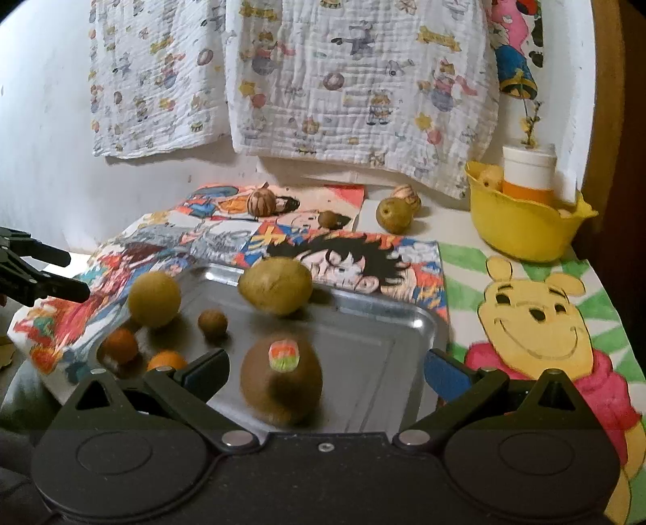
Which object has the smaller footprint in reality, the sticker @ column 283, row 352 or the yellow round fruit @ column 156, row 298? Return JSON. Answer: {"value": "sticker"}
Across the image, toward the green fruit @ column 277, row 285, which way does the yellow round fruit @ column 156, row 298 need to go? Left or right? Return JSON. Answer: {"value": "right"}
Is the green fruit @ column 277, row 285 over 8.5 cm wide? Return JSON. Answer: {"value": false}
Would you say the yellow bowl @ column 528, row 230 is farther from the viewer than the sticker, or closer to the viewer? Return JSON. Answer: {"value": "farther"}
